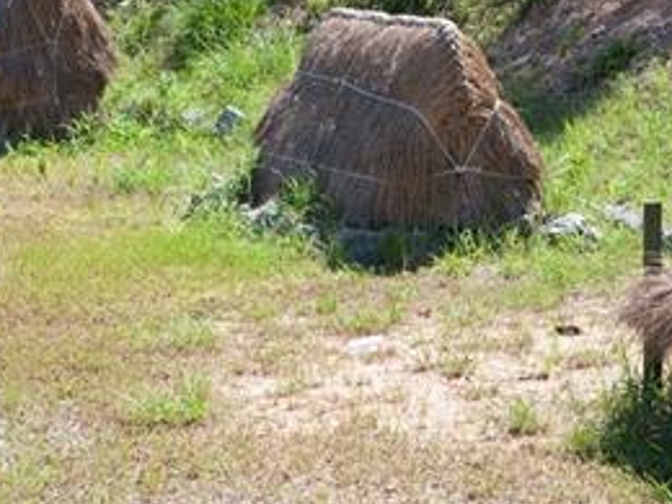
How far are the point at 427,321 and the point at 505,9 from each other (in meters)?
5.64

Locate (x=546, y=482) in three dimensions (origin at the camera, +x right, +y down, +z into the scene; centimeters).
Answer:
(70, 76, 707)

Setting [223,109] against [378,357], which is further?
[223,109]

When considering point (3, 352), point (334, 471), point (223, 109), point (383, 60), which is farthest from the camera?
point (223, 109)

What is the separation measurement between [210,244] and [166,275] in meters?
0.59

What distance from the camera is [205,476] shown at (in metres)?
7.20

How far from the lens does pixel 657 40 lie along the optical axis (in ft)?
43.5

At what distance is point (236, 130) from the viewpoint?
44.5ft

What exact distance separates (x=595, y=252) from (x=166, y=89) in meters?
5.39

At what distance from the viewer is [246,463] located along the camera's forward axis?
24.0 feet

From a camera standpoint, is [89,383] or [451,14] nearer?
[89,383]

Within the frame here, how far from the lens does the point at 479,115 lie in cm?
1061

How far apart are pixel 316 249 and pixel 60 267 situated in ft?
4.13

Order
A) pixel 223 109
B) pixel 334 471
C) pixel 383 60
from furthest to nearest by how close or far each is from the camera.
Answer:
1. pixel 223 109
2. pixel 383 60
3. pixel 334 471

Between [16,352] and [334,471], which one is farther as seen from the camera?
[16,352]

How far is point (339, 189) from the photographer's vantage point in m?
10.8

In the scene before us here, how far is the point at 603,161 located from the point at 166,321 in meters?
3.59

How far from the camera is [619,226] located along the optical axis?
1057 cm

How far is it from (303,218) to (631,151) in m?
2.26

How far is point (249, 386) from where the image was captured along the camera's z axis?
331 inches

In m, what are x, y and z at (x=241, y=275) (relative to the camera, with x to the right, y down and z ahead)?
(-0.45, 0.11, 10.18)

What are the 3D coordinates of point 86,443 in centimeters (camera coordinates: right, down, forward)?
(-88, 67, 755)

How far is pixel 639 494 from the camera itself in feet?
22.6
